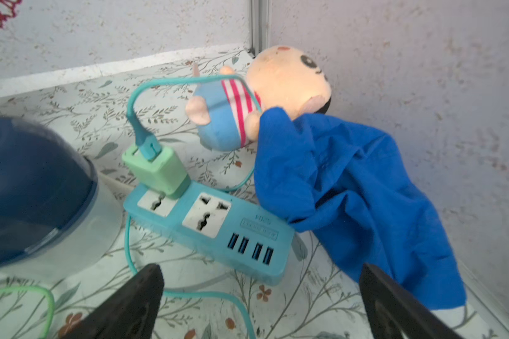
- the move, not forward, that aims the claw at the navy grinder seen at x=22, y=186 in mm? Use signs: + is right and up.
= -145, 19
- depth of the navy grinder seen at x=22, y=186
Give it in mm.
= 124
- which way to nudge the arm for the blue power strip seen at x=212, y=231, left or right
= left
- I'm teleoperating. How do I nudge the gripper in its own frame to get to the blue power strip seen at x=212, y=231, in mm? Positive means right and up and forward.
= -44, -44, 72
